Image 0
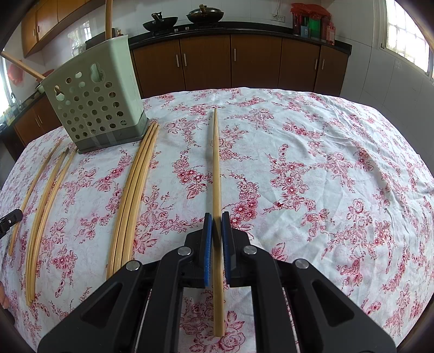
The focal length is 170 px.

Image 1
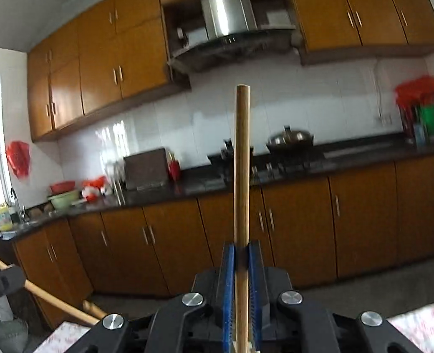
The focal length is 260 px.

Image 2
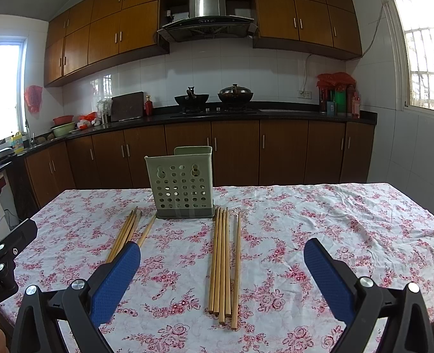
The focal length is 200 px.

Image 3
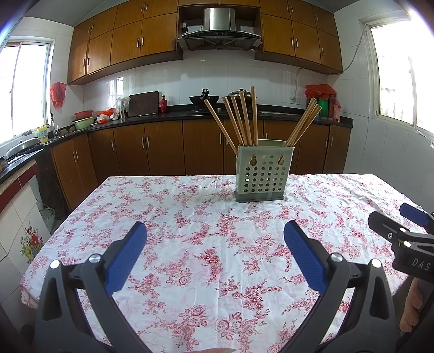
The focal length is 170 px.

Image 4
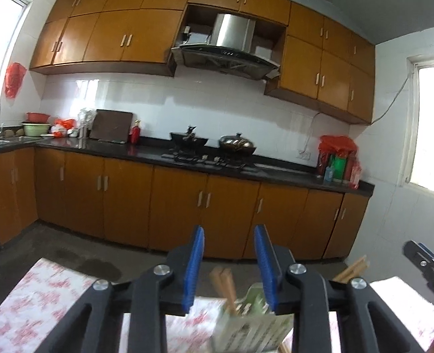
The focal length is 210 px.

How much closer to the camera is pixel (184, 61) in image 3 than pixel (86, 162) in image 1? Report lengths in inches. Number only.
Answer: 27
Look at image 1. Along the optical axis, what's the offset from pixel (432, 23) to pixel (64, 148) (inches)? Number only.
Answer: 51
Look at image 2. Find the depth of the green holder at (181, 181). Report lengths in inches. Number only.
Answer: 15
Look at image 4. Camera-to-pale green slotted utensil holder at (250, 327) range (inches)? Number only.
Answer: 9
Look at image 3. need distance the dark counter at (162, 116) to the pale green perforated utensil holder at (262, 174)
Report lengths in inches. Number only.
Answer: 55
